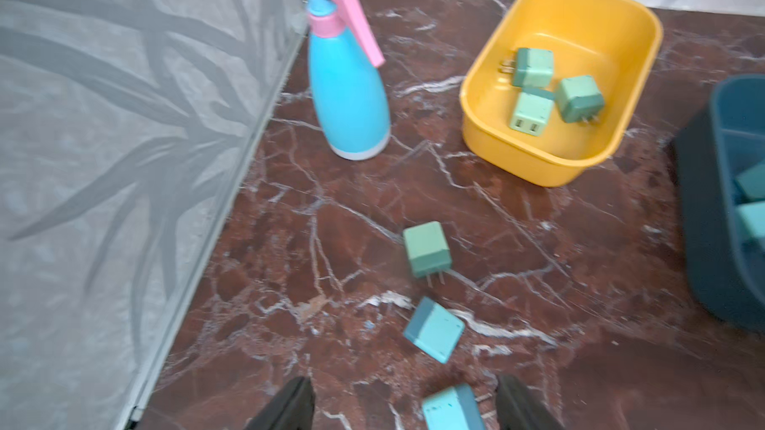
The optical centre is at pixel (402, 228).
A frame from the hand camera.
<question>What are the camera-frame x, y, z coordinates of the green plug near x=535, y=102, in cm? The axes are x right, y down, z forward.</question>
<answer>(15.8, -14.2, 33.6)</answer>
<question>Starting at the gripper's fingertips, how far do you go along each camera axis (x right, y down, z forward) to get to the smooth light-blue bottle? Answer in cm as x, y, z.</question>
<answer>(-5.2, -17.2, 18.7)</answer>
